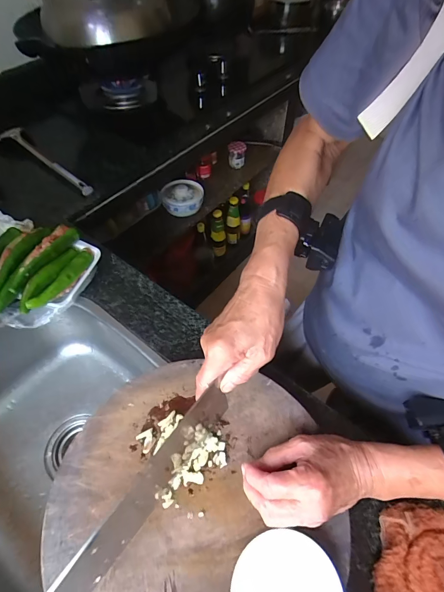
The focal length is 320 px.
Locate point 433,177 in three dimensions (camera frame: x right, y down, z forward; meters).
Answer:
(0.142, -0.080, 0.216)

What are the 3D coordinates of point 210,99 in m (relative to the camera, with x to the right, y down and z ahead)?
(-0.035, -0.587, 0.957)

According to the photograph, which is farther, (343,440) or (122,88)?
(122,88)

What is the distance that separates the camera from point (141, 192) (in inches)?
32.20

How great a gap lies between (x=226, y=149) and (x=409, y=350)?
115.7cm

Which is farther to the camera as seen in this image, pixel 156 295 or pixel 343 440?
pixel 156 295

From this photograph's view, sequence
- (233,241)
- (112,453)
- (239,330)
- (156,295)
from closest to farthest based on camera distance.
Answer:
(239,330), (112,453), (156,295), (233,241)

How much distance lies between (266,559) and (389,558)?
13.4 centimetres

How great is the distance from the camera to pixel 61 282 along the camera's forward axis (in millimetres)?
512

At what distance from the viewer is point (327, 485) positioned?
28.4 cm

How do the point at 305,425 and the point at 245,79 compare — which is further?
the point at 245,79

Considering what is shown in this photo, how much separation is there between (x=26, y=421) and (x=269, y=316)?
0.526 m

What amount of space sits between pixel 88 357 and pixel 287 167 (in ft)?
1.696

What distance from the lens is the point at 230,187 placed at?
1.272m

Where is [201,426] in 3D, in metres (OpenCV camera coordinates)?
(-0.024, 0.154, 0.379)

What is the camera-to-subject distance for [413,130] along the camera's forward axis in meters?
0.233

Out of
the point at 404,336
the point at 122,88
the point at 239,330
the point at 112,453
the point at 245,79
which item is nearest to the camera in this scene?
the point at 239,330

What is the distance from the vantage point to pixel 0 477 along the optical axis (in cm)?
52.9

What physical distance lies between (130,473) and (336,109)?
16.81 inches

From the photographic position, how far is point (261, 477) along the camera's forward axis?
303mm

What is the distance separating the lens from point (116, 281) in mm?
565

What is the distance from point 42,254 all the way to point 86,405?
289mm

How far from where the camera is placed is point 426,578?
0.312m
